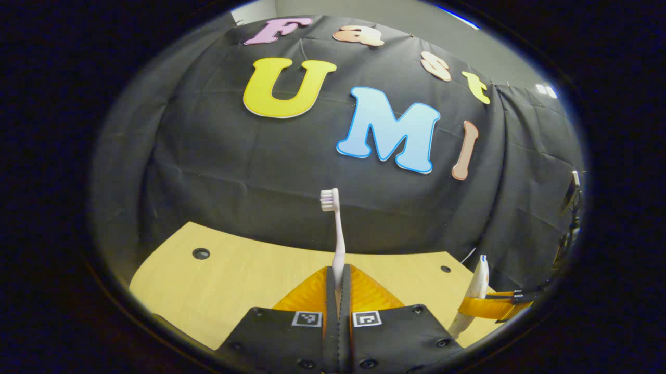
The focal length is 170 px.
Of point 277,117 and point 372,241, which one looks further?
point 372,241

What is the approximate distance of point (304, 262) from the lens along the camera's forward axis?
489mm

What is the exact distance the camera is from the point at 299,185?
1.856 feet

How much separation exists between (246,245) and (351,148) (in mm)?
530

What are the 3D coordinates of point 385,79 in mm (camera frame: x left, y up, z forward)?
(-200, 494, 485)

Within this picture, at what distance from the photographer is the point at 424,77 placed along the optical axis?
49.0 centimetres

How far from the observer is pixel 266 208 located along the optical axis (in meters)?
0.571

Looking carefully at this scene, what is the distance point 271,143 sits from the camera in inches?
20.42

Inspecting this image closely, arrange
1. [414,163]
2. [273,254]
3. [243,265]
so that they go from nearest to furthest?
[243,265] → [273,254] → [414,163]

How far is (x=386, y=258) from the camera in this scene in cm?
59.8

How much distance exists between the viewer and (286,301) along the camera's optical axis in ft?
0.272

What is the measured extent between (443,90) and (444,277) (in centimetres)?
93.1

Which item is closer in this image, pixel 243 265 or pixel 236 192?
pixel 243 265

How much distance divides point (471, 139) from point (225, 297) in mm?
1072

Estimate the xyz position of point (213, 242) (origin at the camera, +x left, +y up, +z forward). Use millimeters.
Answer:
(411, -199, 432)

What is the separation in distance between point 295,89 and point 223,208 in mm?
574

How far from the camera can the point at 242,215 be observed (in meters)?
0.566

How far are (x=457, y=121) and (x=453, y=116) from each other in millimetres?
31

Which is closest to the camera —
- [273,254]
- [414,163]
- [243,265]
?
[243,265]

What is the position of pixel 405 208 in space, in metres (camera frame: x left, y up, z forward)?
(-0.293, -0.077, 0.637)

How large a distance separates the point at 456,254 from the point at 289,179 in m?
1.029

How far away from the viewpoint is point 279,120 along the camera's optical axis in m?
0.503
